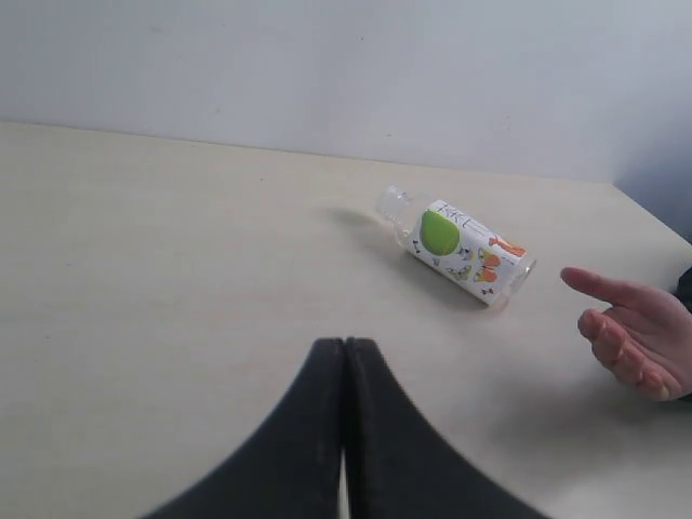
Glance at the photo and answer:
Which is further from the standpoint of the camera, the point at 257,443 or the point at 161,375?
the point at 161,375

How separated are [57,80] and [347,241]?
342 mm

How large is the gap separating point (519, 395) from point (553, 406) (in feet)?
0.107

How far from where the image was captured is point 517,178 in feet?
2.949

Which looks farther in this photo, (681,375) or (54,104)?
(54,104)

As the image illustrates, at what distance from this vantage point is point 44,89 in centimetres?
55.2

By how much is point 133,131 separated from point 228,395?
0.369 m

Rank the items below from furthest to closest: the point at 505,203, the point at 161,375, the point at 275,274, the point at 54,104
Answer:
1. the point at 505,203
2. the point at 54,104
3. the point at 275,274
4. the point at 161,375

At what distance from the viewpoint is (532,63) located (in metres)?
0.767

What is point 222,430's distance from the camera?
35.1 cm

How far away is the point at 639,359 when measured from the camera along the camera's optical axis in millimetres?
391

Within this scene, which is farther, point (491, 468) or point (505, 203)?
point (505, 203)

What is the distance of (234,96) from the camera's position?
632 mm

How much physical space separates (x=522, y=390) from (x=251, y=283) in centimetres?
26.0

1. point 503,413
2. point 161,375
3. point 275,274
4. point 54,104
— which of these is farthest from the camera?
point 54,104

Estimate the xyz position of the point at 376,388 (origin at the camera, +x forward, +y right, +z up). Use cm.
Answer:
(9.2, 0.6, -2.7)

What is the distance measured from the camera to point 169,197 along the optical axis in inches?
21.27

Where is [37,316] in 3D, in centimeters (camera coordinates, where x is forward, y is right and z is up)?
(37.6, -21.5, -5.6)

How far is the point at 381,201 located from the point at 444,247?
122 mm

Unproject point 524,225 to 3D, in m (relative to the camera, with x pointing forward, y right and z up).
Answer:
(0.762, 0.258, 0.014)

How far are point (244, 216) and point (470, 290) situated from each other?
0.822 ft

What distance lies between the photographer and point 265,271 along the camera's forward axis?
0.495m

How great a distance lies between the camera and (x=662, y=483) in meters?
0.441
